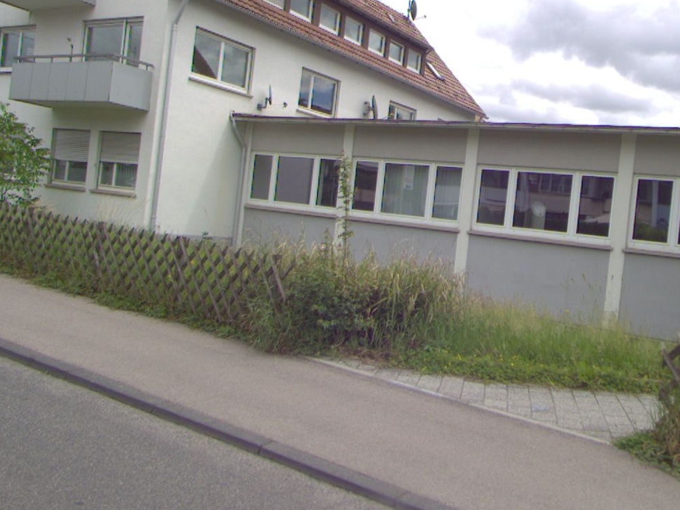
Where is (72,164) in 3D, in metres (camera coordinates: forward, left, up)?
(21.41, 7.66, 2.60)

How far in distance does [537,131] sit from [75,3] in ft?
42.8

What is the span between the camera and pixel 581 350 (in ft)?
22.0

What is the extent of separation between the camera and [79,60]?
65.8ft

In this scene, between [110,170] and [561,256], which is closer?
[561,256]

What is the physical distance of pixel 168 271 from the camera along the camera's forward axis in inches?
321

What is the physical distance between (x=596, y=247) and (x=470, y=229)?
10.1 ft

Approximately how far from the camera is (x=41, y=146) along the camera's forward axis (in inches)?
824

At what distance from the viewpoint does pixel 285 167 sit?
71.0ft

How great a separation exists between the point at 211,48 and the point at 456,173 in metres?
10.4

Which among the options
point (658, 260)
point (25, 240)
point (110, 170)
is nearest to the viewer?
point (25, 240)

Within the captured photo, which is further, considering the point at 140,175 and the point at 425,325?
the point at 140,175

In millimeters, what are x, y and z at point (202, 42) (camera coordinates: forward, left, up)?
(21759, 4153, 6344)

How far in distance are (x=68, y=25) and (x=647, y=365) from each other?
61.9ft

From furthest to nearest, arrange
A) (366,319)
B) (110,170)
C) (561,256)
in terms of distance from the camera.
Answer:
(110,170) > (561,256) > (366,319)

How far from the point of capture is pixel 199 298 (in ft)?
25.4

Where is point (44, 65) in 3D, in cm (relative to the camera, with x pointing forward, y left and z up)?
(1883, 747, 473)

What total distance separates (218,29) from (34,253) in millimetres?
11099

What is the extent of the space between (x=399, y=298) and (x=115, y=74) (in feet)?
41.5

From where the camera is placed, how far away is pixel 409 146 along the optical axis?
16.8 m

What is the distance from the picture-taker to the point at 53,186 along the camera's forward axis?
66.9 feet

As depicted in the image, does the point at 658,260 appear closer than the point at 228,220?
Yes

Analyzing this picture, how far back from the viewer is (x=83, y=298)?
8.50 meters
